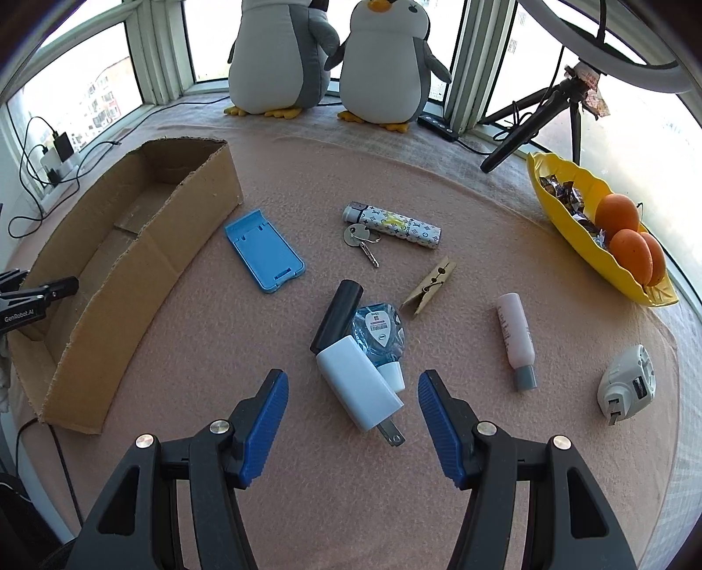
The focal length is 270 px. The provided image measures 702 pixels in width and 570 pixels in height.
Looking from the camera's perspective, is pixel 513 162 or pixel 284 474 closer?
pixel 284 474

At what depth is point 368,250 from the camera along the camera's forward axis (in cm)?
20.4

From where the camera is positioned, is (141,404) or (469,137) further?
(469,137)

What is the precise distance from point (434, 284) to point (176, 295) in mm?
195

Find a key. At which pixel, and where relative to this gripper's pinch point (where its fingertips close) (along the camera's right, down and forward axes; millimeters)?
(362,239), offset (7, -86, 72)

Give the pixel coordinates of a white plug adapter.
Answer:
(628, 384)

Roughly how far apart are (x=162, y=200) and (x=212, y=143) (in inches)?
4.07

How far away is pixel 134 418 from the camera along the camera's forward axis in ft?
0.439

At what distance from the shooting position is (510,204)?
0.260m

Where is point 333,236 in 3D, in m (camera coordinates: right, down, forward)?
(-0.015, -0.055, 0.214)

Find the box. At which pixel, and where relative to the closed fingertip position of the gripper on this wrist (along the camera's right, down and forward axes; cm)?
(145,246), offset (-13.5, -7.4, 0.6)

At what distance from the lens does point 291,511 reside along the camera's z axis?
0.394ft

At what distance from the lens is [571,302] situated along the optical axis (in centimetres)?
19.7

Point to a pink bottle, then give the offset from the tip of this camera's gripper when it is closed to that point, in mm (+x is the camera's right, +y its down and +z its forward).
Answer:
[516, 336], offset (112, -15, 32)

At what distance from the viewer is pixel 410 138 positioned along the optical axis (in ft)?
1.021

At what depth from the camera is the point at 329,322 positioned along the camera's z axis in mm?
164

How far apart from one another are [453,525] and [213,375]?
0.180m

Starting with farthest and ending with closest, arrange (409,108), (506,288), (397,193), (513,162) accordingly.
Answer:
(513,162) > (409,108) > (397,193) > (506,288)

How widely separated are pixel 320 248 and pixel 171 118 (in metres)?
0.527

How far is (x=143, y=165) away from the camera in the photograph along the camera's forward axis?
0.220m

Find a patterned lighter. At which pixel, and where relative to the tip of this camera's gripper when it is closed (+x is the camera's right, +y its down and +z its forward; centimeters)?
(391, 226), offset (3.0, -9.9, 8.0)

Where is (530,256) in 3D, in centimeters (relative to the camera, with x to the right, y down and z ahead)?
(17.2, -4.6, 21.9)

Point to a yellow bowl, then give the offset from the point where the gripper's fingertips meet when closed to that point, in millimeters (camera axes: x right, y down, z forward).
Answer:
(562, 197), offset (247, -162, 101)
